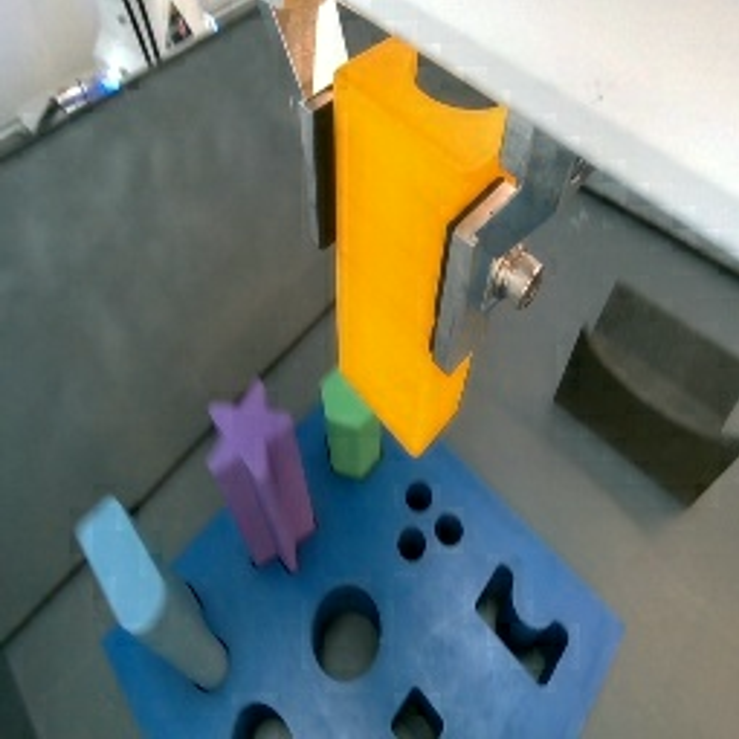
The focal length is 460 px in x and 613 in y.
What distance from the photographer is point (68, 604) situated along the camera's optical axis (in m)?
0.335

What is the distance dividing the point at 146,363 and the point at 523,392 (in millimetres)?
327

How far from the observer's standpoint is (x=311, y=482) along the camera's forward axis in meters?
0.323

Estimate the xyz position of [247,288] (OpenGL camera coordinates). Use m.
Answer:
(-0.111, 0.056, -0.413)

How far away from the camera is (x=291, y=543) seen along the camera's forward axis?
276 mm

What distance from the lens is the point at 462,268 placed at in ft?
0.362

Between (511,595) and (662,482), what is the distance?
0.170 metres

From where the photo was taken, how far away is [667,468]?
1.165ft

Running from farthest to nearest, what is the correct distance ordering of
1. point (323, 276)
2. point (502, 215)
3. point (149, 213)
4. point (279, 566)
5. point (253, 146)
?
point (323, 276) > point (253, 146) > point (149, 213) > point (279, 566) > point (502, 215)

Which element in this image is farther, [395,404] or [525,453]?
[525,453]

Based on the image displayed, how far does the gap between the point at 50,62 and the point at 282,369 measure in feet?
2.125

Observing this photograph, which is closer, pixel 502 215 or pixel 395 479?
pixel 502 215

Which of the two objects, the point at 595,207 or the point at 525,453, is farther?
the point at 595,207

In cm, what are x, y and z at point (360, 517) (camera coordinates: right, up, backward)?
(-0.6, -7.6, -31.0)

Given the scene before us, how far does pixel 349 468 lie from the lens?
0.317 metres

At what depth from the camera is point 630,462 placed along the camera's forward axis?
0.379 m

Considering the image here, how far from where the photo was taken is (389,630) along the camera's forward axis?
0.276 metres

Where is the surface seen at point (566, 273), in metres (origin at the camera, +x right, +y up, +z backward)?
(0.209, 0.076, -0.482)

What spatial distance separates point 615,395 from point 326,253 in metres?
0.277

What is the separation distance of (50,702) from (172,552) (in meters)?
0.102

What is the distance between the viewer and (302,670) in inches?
10.51

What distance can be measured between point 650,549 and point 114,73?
0.679 meters

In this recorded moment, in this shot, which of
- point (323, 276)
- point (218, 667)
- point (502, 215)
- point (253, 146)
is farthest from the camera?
point (323, 276)
